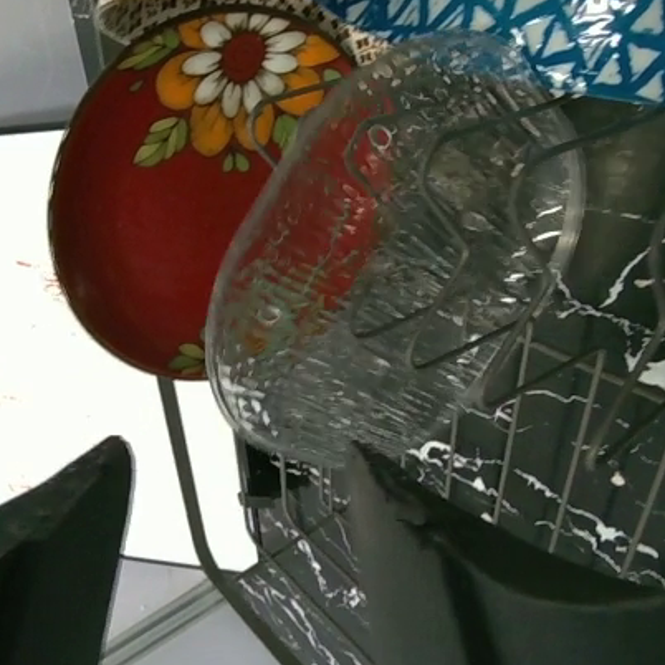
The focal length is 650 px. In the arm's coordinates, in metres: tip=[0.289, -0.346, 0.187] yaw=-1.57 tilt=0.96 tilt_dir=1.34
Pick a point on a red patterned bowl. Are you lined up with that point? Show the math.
Red patterned bowl: at (162, 172)
Where the gripper would land, going straight down: (637, 244)
Gap right in the image ≈ -0.139 m
Gap up in the image ≈ 0.005 m
Image right, in the arm's axes = (cos(yaw), sin(yaw)) = (cos(-1.57), sin(-1.57)) = (0.001, -1.000)
Image up, in the arm's axes = (-sin(yaw), cos(yaw)) = (1.000, 0.001)
Move = gap right × image right + gap up × image up = -0.139 × (0.001, -1.000) + 0.005 × (1.000, 0.001) = (0.005, 0.139) m
Goal = tip + move = (0.289, -0.346) + (0.005, 0.139) = (0.294, -0.207) m
Length of the move = √(0.005² + 0.139²) = 0.139 m
Lined up (within 0.02 m)? 0.139 ≥ 0.02, so no
